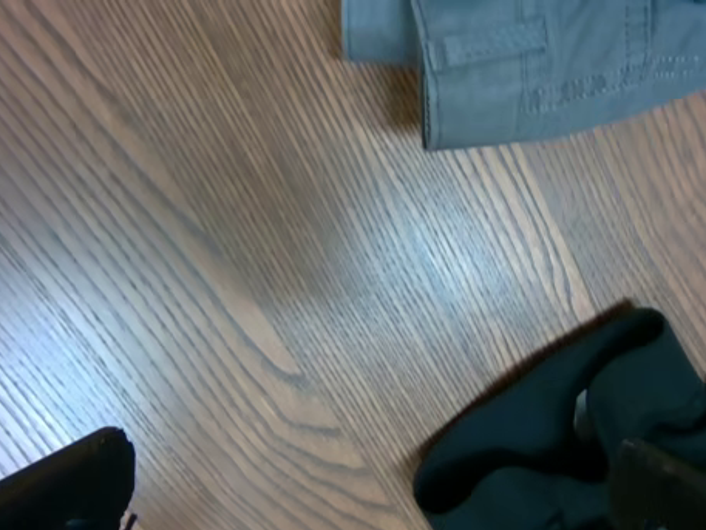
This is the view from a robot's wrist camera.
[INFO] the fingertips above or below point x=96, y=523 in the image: above
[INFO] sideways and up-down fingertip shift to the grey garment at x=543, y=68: 6.5 cm to the right and 6.0 cm up
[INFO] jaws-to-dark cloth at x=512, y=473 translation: 7.7 cm to the right, 14.9 cm down and 13.3 cm forward
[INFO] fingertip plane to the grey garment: 13.8 cm
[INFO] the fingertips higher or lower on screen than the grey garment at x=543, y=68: lower
